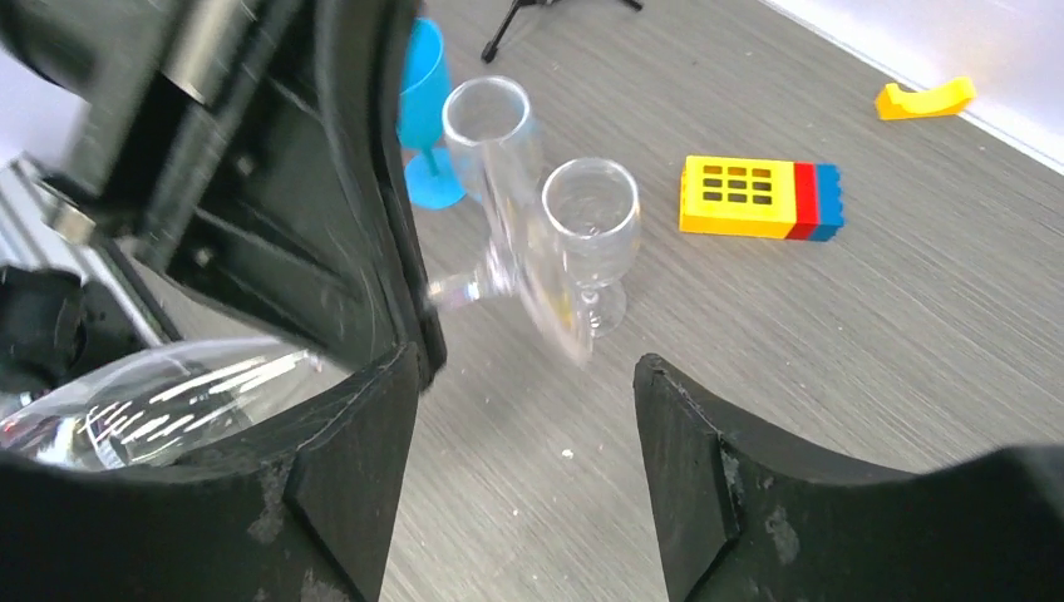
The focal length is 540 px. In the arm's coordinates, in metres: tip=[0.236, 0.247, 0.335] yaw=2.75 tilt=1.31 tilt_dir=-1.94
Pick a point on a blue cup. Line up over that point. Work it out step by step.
Blue cup: at (433, 188)
Spot straight below the gripper: (566, 485)
Offset right in the image ≈ -0.130 m
Offset up in the image ≈ 0.286 m
Image right, in the arm's axes = (cos(yaw), sin(yaw)) = (cos(2.75), sin(2.75)) = (-0.924, 0.382)
Image up, in the arm's axes = (-sin(yaw), cos(yaw)) = (-0.382, -0.924)
Move = offset right * image right + offset up * image up = -0.130 * (-0.924, 0.382) + 0.286 * (-0.382, -0.924) = (0.011, -0.314) m
Goal = tip + move = (0.236, 0.247) + (0.011, -0.314) = (0.247, -0.067) m
Length of the move = sqrt(0.011^2 + (-0.314)^2) = 0.314 m
Lined up before moving (within 0.02 m)? 0.314 >= 0.02, so no
